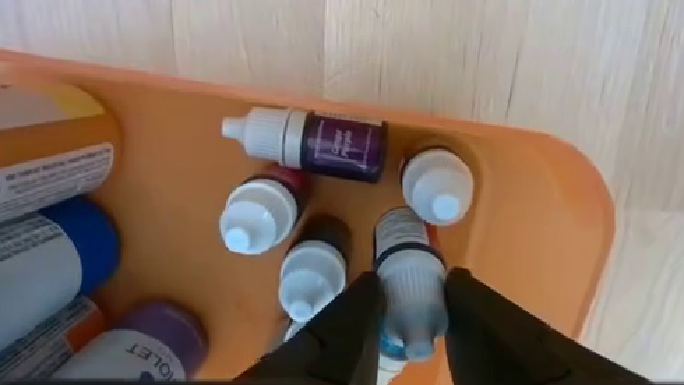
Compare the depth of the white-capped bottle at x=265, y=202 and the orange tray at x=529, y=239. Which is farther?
orange tray

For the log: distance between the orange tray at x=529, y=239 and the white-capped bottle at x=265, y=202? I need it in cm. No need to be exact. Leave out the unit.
9

